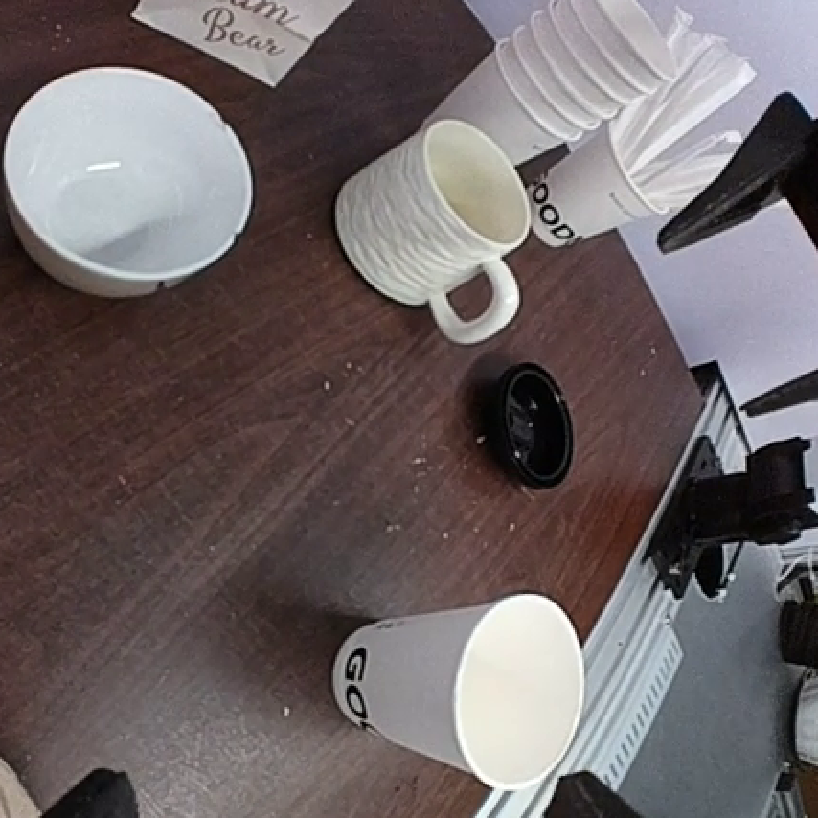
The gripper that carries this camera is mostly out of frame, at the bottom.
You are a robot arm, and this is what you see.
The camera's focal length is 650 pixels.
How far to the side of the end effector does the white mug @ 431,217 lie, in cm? 4.8 cm to the right
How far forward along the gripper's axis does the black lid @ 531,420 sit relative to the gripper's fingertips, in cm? 37.1 cm
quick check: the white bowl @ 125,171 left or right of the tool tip Left
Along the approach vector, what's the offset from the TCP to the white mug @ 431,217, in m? 0.304 m
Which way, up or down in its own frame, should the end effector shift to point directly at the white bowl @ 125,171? Up
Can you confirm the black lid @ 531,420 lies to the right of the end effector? Yep
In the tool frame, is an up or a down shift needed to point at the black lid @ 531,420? Down
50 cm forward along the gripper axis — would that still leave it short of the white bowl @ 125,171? Nope
